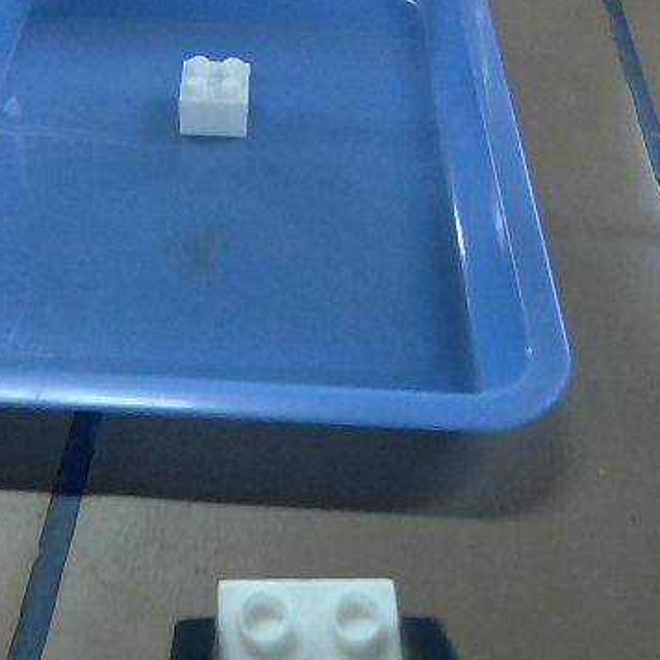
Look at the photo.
If someone blew on the tray at pixel [49, 251] from the side facing away from the middle of the photo, which way would it drift in the image, left or right?
right
Which way should I slide the picture under the crop box to centre the block at pixel [214, 88], left or right?
right
